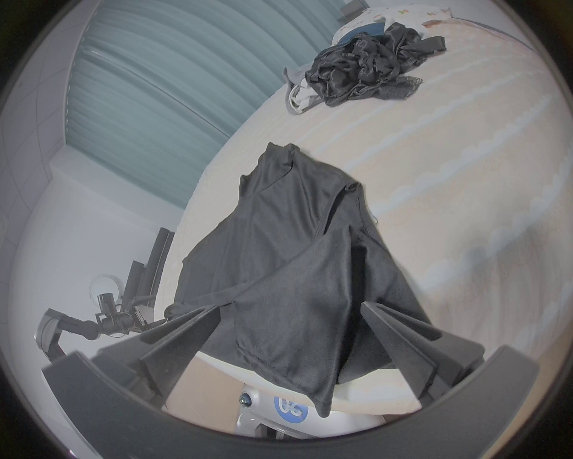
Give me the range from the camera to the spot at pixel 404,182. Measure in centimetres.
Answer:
It's 12 cm away.
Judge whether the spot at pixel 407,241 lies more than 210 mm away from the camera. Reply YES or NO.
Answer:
NO
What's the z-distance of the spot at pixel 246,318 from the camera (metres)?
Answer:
0.17 m.
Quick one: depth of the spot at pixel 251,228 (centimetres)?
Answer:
The depth is 26 cm.
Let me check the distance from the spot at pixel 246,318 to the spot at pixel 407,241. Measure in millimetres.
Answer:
~187 mm
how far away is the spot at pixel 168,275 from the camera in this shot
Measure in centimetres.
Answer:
It's roughly 69 cm from the lens.
